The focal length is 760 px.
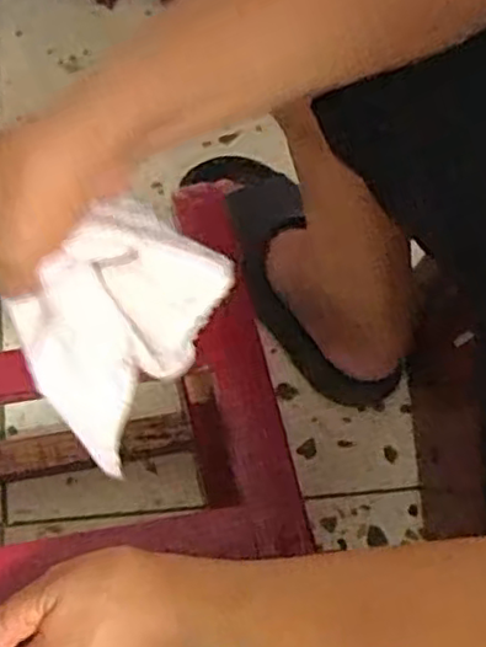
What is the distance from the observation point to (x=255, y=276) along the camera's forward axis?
687 millimetres

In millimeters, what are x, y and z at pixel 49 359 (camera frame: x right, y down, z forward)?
(-121, 23, 467)

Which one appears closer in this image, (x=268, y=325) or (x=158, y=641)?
(x=158, y=641)

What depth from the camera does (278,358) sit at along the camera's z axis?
0.701 meters

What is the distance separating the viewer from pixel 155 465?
2.116 ft

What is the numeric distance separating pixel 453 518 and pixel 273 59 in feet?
1.452

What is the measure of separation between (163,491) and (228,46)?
387 mm

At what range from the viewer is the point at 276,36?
0.362 meters

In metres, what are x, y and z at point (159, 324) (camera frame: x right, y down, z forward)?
(-0.049, 0.001, 0.446)

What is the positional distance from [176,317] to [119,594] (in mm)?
160

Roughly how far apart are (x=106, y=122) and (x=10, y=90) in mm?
459

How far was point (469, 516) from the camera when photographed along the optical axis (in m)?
0.657

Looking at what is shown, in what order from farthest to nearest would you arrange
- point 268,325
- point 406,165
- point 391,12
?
point 268,325
point 406,165
point 391,12

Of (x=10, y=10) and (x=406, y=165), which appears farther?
(x=10, y=10)

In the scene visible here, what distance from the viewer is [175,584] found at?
0.367 meters

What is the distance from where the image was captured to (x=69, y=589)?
374 mm

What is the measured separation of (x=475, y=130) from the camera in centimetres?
58.5

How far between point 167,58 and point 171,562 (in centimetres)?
24.5

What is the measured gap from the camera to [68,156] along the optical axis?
38.1 centimetres

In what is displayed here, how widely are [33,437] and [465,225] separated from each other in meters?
0.376

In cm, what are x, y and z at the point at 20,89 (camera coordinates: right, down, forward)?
(-22.4, -23.1, 78.4)

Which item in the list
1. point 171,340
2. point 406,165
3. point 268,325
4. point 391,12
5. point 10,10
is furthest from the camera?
point 10,10

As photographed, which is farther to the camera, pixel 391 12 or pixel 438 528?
pixel 438 528
